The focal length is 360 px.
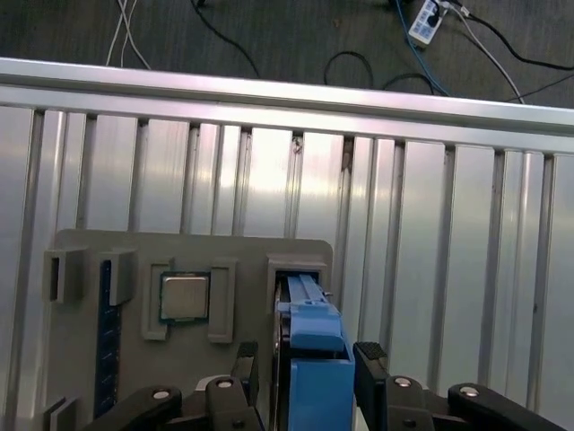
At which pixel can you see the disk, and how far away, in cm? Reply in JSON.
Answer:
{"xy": [314, 364], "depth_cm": 11.4}

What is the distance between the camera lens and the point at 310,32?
1.122 metres

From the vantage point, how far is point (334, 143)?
278mm

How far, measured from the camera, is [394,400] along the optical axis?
0.324 feet

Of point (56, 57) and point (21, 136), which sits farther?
point (56, 57)

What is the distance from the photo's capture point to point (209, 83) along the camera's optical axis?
0.275 meters

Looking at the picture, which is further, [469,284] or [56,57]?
[56,57]

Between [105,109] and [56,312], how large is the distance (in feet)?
0.520

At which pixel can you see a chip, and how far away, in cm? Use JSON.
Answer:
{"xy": [184, 297], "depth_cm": 25.3}

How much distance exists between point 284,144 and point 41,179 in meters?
0.190

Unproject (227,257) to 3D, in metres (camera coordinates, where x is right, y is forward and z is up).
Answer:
(-0.042, 0.263, -0.028)

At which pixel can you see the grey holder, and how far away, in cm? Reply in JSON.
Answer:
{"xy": [253, 287], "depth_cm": 26.2}

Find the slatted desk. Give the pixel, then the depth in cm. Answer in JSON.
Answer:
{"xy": [448, 270], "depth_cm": 27.7}

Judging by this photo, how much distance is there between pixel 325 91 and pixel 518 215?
18.2 cm

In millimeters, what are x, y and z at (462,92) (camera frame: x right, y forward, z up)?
(571, 1135, 410)

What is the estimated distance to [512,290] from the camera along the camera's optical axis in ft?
0.913

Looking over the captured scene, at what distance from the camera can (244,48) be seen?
3.670 feet

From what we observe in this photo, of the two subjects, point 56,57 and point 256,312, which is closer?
point 256,312

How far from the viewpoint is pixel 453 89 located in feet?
3.720

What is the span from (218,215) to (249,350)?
15.0 cm

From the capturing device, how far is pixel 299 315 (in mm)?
135
